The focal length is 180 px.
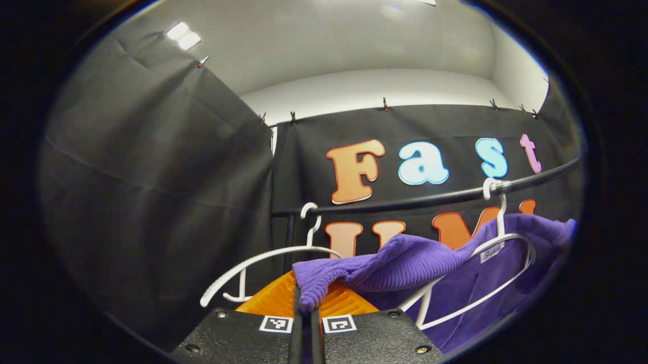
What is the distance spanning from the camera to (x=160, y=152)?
36.0 centimetres

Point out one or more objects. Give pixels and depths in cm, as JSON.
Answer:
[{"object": "purple corduroy shirt", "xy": [400, 264], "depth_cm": 11.0}]

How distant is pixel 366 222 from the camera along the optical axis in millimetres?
731

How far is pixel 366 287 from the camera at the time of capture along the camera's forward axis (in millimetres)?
106

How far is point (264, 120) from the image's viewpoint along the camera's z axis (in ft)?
3.37

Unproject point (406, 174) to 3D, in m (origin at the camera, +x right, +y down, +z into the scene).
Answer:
(0.371, -0.037, 0.749)

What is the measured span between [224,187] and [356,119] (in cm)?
77.8

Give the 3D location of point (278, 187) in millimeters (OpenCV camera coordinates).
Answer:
(-231, 33, 909)

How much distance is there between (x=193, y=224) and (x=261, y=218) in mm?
358

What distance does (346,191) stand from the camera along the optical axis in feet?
2.66

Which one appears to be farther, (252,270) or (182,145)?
(252,270)

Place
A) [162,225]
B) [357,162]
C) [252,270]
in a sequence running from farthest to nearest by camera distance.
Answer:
1. [357,162]
2. [252,270]
3. [162,225]

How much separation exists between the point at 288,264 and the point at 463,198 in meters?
0.34

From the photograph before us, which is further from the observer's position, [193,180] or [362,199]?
[362,199]

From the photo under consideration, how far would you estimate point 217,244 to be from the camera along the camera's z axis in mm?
506

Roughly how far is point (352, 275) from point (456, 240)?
698 mm

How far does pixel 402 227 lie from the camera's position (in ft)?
2.17

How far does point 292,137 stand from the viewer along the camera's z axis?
1031 mm
